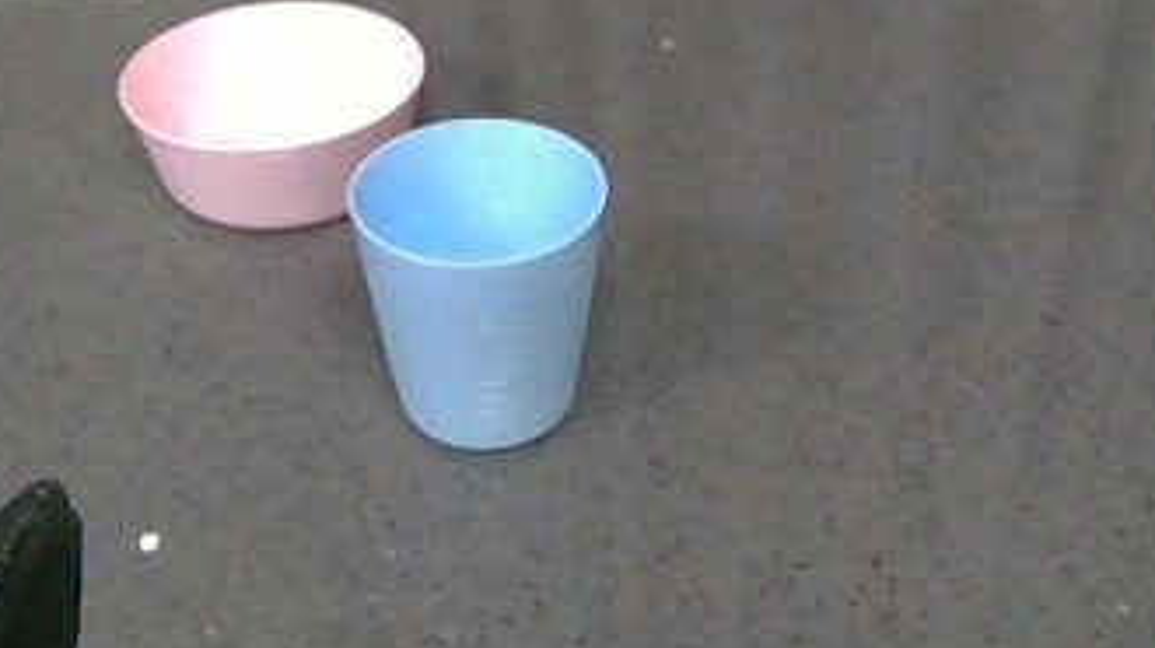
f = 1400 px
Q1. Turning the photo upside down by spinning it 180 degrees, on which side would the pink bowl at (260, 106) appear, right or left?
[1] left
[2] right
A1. [2] right

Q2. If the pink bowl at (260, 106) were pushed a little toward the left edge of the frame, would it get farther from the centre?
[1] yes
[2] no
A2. [1] yes

